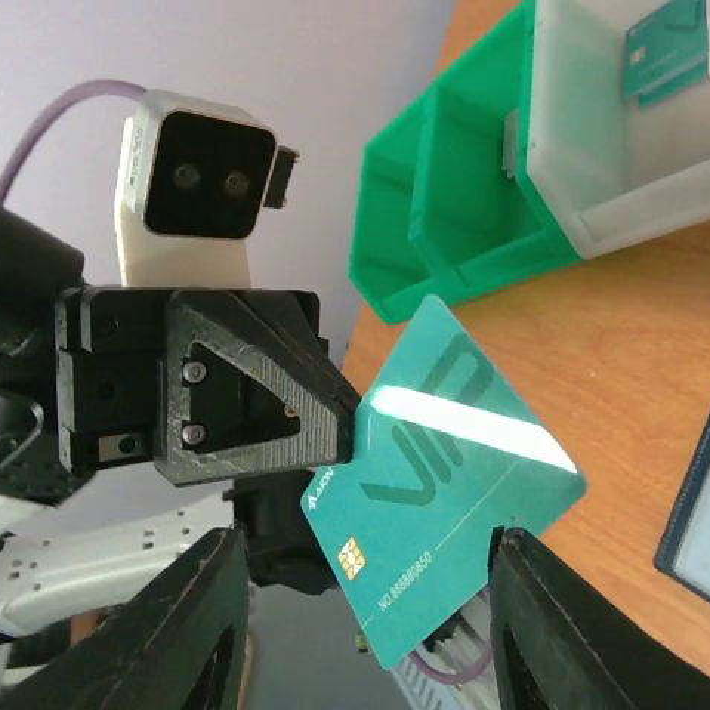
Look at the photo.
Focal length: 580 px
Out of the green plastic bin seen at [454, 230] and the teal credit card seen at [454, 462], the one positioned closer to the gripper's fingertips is the teal credit card.
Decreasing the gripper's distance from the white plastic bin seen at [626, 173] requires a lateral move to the right.
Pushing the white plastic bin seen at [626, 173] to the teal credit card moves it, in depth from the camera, closer
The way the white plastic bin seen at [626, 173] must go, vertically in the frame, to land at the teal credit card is down.
